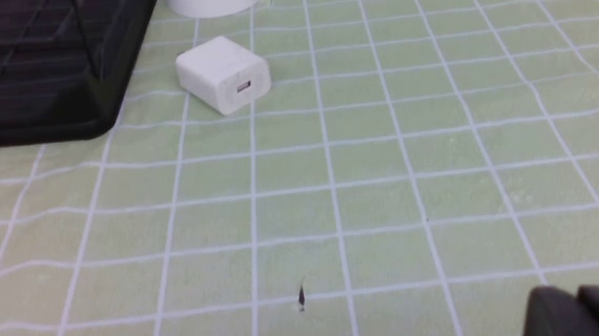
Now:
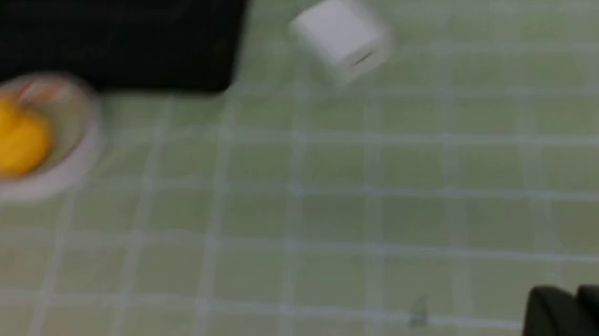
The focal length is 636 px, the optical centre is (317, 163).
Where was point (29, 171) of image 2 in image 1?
out of view
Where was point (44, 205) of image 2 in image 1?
out of view
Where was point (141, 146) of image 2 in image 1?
[9, 188]
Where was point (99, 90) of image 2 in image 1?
out of view
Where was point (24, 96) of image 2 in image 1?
out of view
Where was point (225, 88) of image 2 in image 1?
[102, 132]
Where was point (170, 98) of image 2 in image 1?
[45, 145]
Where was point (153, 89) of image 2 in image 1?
[26, 138]
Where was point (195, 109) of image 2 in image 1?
[71, 151]
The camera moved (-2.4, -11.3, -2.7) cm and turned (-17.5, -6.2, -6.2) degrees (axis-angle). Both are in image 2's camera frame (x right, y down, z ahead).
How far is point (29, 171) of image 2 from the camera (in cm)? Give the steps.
In image 1: out of view, so can't triangulate
Depth by eye ≈ 40.7 cm
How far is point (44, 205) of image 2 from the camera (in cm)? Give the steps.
In image 1: out of view, so can't triangulate
Depth by eye ≈ 40.3 cm
